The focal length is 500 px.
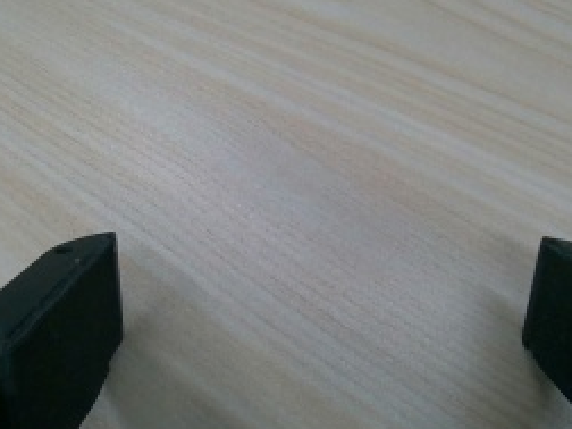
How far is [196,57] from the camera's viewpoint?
0.142 m

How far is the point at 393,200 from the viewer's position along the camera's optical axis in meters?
0.120

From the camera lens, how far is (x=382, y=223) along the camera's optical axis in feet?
0.383

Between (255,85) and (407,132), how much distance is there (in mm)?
43

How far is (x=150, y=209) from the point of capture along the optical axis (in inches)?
4.61

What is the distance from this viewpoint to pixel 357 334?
0.339 ft

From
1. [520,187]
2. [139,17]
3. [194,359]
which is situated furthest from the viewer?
[139,17]

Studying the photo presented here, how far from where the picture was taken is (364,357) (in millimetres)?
101

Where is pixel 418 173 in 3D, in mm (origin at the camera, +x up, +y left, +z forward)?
(10, -33, 124)

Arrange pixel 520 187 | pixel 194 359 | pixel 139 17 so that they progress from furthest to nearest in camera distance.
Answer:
1. pixel 139 17
2. pixel 520 187
3. pixel 194 359

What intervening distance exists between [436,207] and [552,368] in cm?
4.4

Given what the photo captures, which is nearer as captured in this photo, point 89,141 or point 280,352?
point 280,352

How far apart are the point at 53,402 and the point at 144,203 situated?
63 mm

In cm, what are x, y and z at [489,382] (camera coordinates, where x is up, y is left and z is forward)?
(-3.4, -4.1, 9.9)

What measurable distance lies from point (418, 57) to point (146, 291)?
0.099m

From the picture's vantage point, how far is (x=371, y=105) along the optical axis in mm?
134

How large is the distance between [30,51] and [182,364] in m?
0.104

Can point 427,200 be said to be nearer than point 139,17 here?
Yes

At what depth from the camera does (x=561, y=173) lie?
0.125 metres

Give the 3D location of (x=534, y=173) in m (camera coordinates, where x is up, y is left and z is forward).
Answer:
(0.010, -0.062, 0.125)

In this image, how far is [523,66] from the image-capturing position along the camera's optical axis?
0.142 m

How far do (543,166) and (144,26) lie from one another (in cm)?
11.8

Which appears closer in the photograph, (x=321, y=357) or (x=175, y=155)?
(x=321, y=357)
